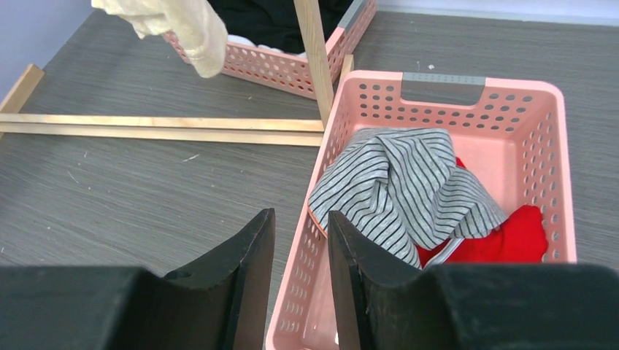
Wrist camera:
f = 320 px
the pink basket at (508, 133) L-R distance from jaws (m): right: 0.23
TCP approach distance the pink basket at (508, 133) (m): 0.18
